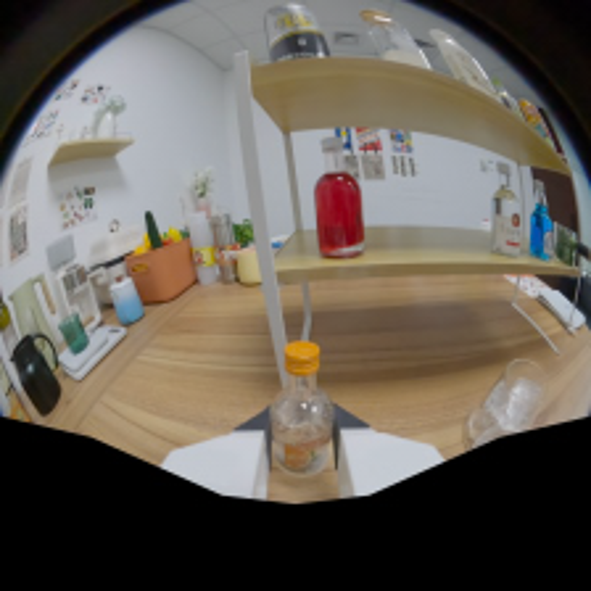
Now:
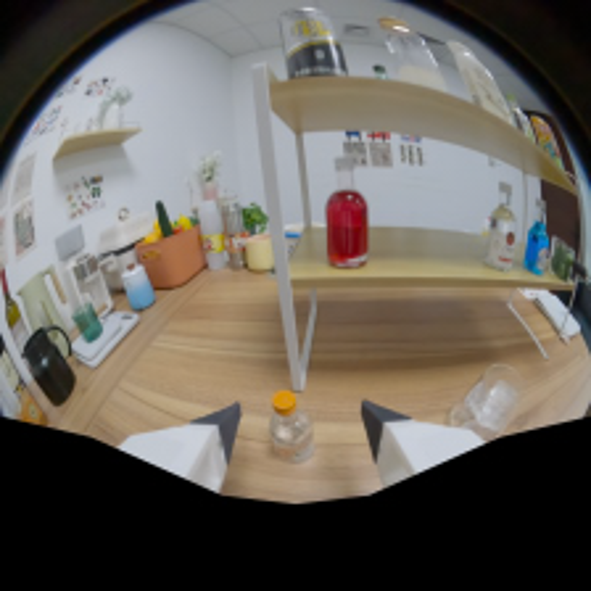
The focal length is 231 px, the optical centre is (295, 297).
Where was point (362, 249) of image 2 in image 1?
[357, 237]
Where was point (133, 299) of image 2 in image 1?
[120, 312]
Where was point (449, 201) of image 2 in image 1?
[443, 211]
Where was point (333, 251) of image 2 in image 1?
[325, 239]
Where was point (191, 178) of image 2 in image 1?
[183, 194]
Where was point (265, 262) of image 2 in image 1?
[256, 274]
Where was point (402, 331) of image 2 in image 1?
[405, 337]
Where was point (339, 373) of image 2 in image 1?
[337, 386]
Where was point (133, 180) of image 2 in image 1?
[125, 194]
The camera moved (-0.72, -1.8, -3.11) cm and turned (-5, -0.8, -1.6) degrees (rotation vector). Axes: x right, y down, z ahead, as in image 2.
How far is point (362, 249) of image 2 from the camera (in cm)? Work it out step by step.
Same point in image 1: (357, 237)
Lens distortion: small
With the camera's turn undone = (357, 237) rotated by (5, 0.8, 1.6) degrees = (364, 217)
Shift in y = 217 - 249 = -32 px
Pixels from centre = 217 - 297 = -80 px
Depth = (focal length × move down - pixels from centre × move ahead) / shift = (231 × (-1.8) - (-80) × (-3.11)) / (-32) = (-415.8 - 248.8) / (-32) = -664.6 / (-32) = 20.8 cm
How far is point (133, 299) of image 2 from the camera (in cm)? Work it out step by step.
Same point in image 1: (120, 312)
Lens distortion: too large to triangulate
Estimated depth ≈ 48.9 cm
